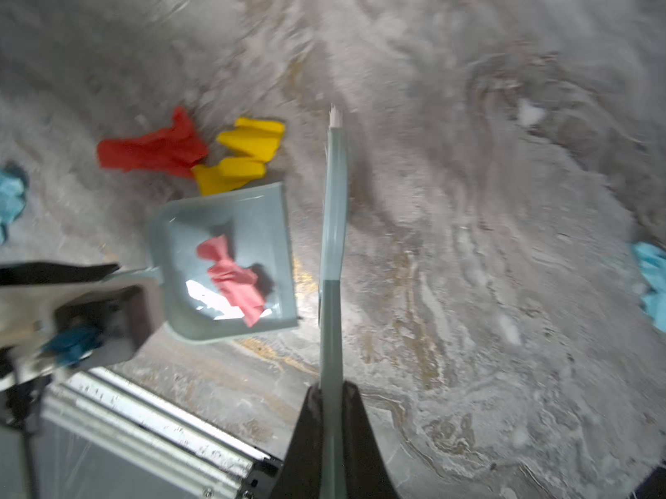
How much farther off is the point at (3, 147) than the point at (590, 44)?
approx. 4.5 cm
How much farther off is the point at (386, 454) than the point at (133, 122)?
approx. 5.7 cm
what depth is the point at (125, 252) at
approx. 27.4 cm
